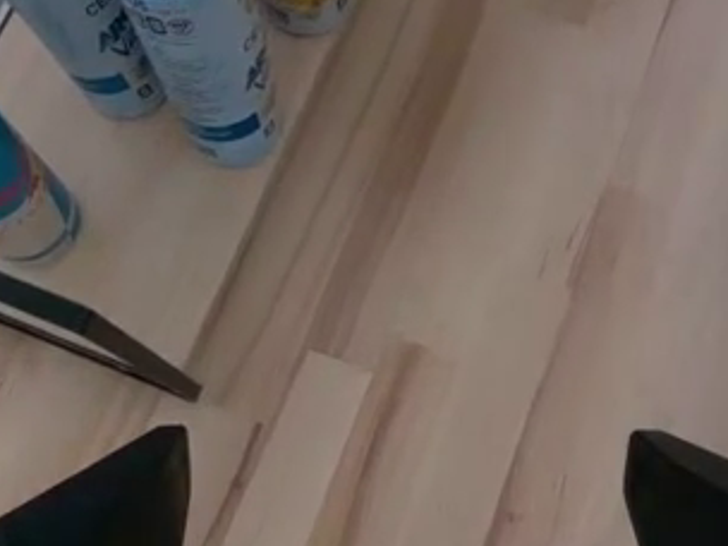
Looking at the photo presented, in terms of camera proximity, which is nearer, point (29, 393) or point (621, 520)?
point (621, 520)

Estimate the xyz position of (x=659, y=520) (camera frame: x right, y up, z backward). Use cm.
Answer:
(3.8, -3.2, -9.7)

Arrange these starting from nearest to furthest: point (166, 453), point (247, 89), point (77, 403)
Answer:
point (166, 453), point (247, 89), point (77, 403)

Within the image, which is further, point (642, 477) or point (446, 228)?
point (446, 228)

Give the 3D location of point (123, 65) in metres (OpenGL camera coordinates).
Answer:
(-0.126, 0.108, -0.415)

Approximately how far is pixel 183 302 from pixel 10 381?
0.418 feet

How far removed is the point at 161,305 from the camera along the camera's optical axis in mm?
424

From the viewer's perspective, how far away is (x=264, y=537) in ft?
1.399

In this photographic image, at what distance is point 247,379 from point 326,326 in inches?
2.22

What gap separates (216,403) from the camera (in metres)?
0.452

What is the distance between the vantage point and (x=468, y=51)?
525 millimetres

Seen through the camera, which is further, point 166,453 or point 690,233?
point 690,233

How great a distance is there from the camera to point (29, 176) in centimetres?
37.4

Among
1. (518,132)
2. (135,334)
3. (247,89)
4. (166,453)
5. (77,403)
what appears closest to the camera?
(166,453)

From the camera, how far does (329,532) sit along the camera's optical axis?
1.399 feet

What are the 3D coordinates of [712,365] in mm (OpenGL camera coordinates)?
(204, -54, -453)

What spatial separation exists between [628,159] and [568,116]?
47 millimetres

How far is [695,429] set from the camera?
0.441 m

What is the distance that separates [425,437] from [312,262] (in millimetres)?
126

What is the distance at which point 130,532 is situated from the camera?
79mm

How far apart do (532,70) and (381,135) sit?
0.357 ft

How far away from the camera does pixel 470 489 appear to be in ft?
1.419

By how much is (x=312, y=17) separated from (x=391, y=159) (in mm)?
97
